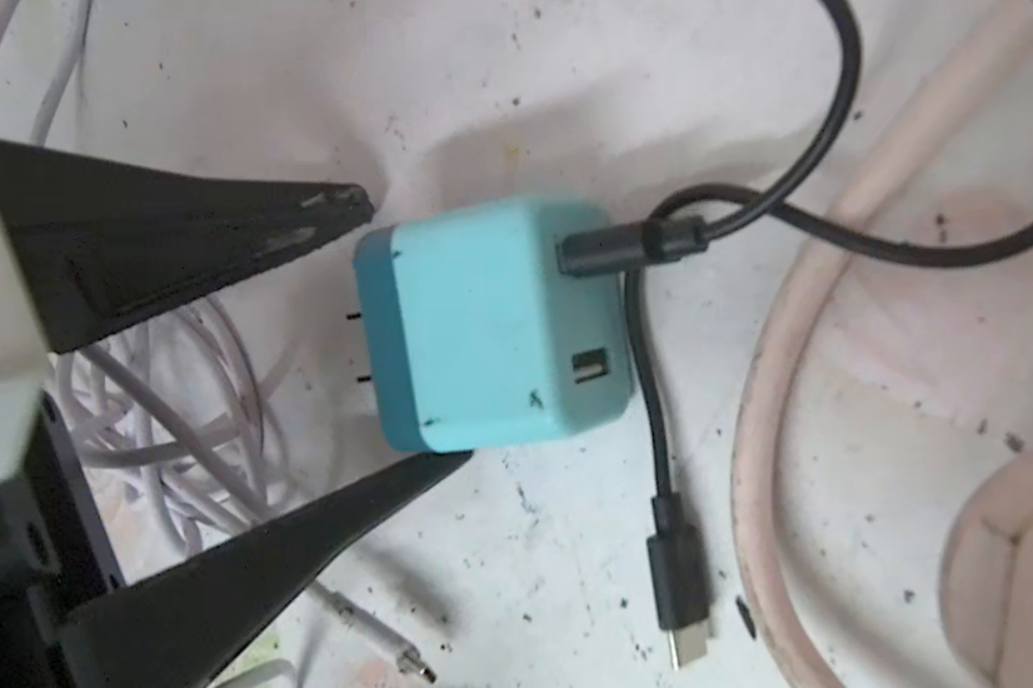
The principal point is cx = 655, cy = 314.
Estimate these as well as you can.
so where's the teal charger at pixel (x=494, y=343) relative to the camera? x, y, z please, in inches, axes x right, y down, z forward.
(-1.0, -0.2, 5.7)

